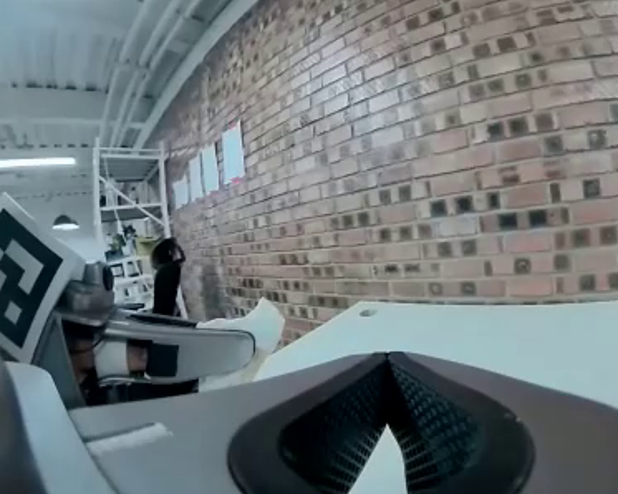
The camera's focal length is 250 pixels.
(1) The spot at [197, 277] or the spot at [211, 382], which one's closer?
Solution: the spot at [211, 382]
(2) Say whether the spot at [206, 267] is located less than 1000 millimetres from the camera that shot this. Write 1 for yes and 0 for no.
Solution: 0
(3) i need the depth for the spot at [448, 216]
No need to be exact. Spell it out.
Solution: six hundred four millimetres
